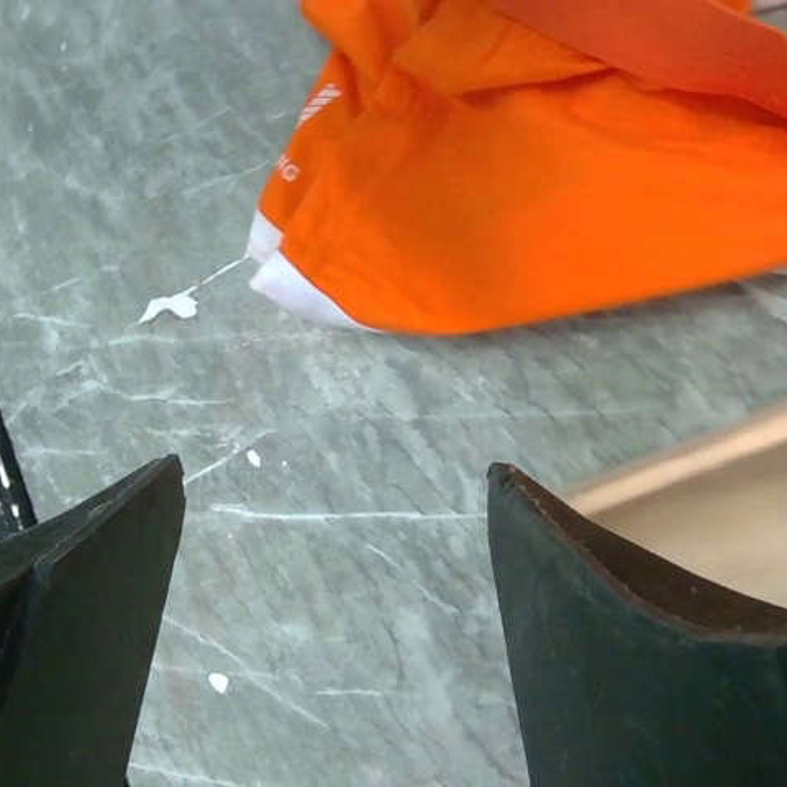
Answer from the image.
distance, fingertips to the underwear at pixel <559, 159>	6.0 inches
